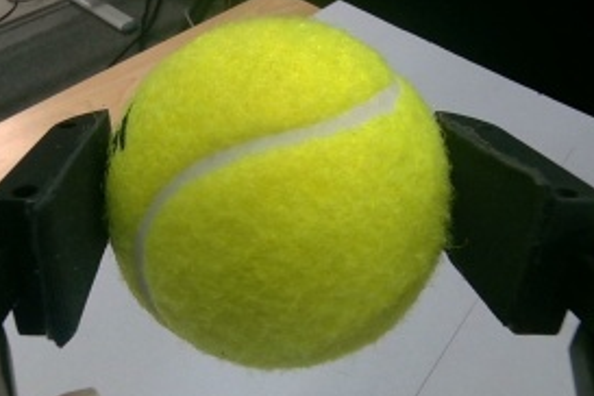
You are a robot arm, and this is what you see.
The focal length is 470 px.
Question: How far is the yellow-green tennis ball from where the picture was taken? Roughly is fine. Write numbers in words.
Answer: eight centimetres

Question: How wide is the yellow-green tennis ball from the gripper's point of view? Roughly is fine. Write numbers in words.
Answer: seven centimetres

